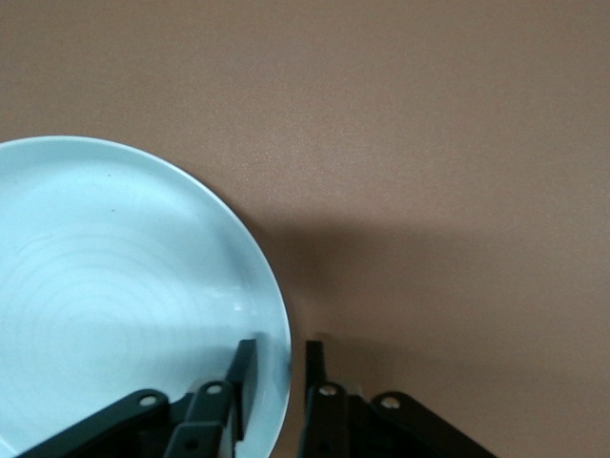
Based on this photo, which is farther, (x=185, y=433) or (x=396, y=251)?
(x=396, y=251)

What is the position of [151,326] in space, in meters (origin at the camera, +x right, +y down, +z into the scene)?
(-0.072, 0.044, 0.169)

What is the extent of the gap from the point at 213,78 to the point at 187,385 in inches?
5.56

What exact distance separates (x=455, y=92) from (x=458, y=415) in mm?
151

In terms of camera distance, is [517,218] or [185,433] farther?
[517,218]

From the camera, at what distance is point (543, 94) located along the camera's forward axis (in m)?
0.164

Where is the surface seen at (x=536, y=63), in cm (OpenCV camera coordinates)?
(10.2, -7.5, 16.3)

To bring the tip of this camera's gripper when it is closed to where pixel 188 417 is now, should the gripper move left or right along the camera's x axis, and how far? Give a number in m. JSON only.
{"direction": "left", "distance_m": 0.023}

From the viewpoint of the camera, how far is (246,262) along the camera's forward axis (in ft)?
0.527

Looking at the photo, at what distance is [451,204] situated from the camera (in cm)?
16.8

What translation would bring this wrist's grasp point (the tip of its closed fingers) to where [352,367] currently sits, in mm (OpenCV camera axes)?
(32, 5, 9)

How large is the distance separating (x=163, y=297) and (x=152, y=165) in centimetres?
5.9

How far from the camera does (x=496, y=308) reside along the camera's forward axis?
0.561 feet

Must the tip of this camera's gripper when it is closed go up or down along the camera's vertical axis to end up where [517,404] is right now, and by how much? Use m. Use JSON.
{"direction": "down", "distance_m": 0.023}

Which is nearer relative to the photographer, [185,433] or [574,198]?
[185,433]

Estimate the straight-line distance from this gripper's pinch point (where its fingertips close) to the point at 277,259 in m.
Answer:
0.047

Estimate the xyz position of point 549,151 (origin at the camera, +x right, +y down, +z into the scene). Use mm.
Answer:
(110, -36, 166)

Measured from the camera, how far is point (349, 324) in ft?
0.562

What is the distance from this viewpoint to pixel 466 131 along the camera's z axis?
0.165m

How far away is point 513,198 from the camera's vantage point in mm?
167

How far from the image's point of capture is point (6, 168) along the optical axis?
154mm

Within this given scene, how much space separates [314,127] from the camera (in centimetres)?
16.5

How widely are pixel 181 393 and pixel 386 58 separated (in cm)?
17.9

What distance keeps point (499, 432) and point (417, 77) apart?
0.561 feet

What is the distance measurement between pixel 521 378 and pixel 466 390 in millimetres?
27
